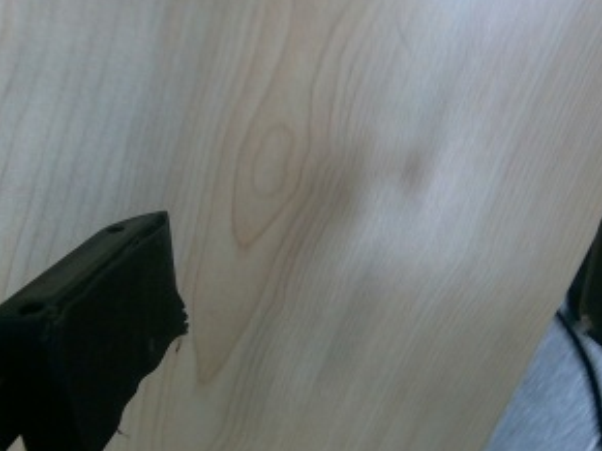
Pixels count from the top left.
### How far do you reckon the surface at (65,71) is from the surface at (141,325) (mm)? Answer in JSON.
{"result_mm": 103}

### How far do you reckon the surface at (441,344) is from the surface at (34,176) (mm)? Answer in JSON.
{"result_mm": 156}

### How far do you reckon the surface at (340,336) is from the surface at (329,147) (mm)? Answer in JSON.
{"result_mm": 70}

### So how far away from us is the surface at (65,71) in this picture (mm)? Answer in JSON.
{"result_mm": 147}

